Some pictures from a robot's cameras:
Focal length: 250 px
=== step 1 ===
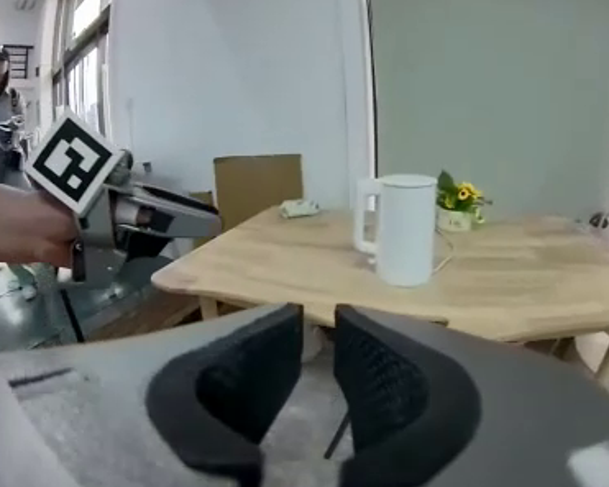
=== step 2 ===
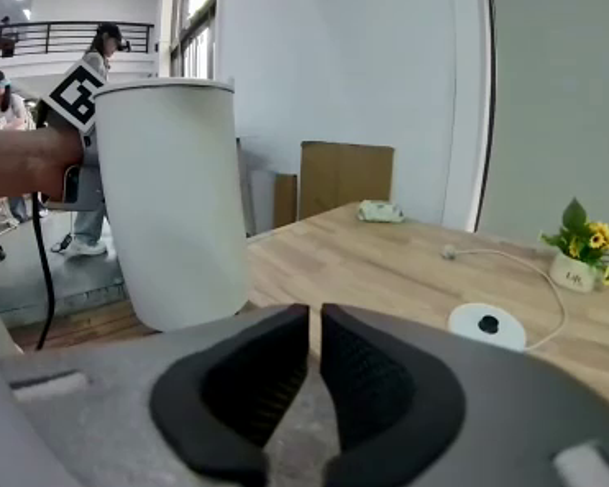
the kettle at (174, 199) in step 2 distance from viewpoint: 0.18 m
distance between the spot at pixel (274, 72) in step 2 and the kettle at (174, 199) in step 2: 1.69 m
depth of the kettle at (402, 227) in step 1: 0.52 m
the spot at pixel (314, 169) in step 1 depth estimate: 1.25 m
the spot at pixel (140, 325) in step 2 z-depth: 1.12 m
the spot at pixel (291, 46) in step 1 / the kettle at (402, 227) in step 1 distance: 1.14 m
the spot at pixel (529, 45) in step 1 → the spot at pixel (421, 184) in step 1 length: 1.19 m
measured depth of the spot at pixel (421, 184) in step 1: 0.49 m
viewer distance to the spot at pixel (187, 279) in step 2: 0.21 m
